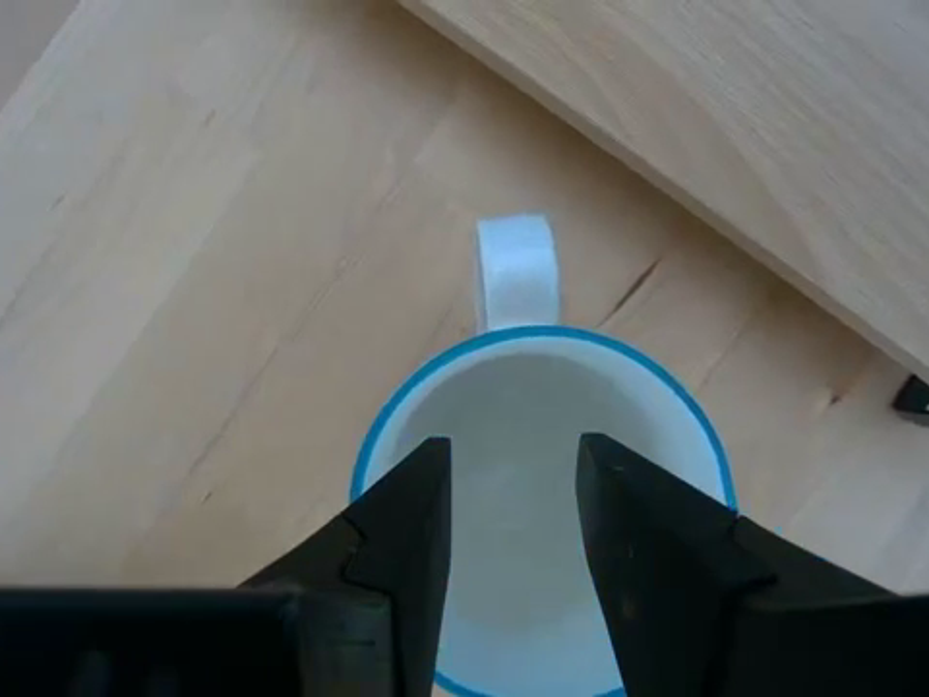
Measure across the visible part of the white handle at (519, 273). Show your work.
Real size ~ 1.8 cm
Opposite edges: (480, 273), (558, 273)
Size in the image = 558 - 480 = 78 px
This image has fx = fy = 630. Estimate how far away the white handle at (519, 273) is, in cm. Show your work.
Distance from the camera = focal length * real size / size in the image = 630 * 1.8 / 78 = 14.5 cm
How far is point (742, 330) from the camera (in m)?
0.242
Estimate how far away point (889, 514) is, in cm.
24.3
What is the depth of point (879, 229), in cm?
19.9
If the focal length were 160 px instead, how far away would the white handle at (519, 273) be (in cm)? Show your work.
Distance from the camera = focal length * real size / size in the image = 160 * 1.8 / 78 = 3.7 cm
